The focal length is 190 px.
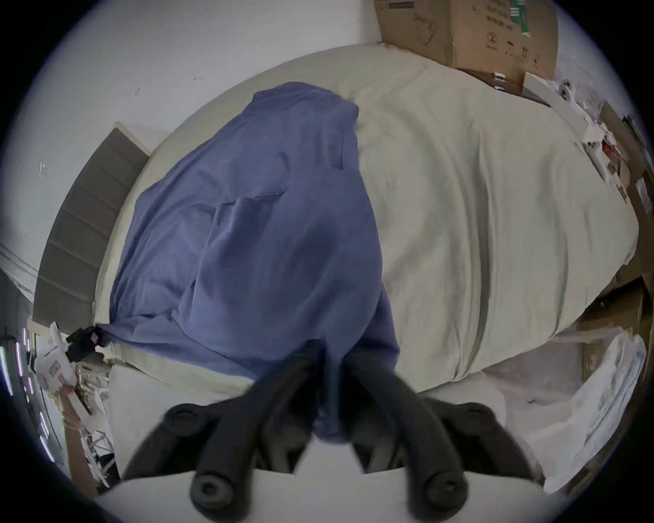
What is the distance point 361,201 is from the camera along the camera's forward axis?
0.169 meters

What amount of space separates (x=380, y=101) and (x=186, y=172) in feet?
1.223

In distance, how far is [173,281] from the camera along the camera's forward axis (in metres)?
0.208

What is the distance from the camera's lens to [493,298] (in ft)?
0.364

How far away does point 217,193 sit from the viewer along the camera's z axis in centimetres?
23.2

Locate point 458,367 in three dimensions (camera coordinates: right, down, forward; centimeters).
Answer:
(9.7, 7.9, 10.8)

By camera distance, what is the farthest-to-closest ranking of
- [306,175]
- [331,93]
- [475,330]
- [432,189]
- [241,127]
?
[241,127], [331,93], [306,175], [432,189], [475,330]

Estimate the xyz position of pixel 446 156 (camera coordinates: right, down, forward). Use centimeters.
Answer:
(12.9, -11.3, 16.2)

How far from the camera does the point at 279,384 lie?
6.5 centimetres

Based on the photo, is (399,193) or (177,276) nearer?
(399,193)

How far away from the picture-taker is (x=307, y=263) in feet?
0.539

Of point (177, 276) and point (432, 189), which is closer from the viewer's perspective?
point (432, 189)

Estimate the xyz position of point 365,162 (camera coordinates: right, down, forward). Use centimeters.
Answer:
(4.1, -10.6, 18.6)

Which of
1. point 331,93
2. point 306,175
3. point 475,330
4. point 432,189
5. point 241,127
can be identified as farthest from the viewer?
point 241,127

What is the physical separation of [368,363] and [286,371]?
3.7 centimetres

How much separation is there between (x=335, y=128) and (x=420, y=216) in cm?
16.2

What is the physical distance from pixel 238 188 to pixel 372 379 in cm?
24.7

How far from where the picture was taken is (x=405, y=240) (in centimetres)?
14.6

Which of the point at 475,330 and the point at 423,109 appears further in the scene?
the point at 423,109

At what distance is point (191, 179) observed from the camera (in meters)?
0.269

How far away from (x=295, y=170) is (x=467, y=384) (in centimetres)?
26.6

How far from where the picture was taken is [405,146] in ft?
0.593

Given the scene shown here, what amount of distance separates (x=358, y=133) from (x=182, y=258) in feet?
0.927
